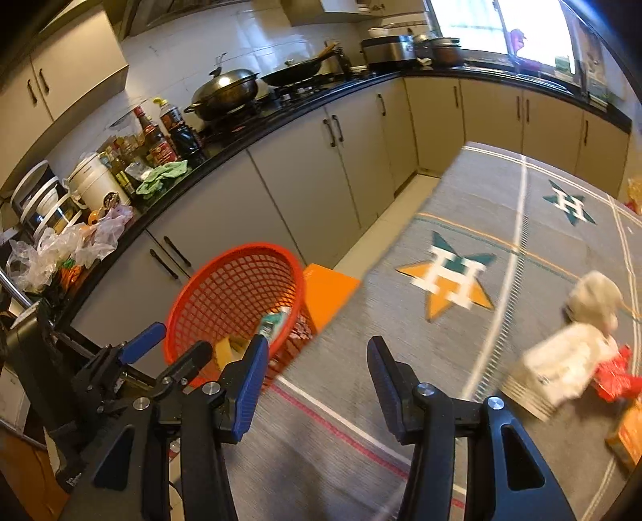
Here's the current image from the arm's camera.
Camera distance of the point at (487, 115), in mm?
I'd estimate 877 millimeters.
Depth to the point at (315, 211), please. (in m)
I'd say 1.002 meters.
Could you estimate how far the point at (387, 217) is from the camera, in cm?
Around 135.7 centimeters.
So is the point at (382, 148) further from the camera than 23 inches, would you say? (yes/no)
Yes
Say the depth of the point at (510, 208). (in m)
Roughly 0.239 meters from the viewpoint.
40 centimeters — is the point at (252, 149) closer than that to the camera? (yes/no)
No
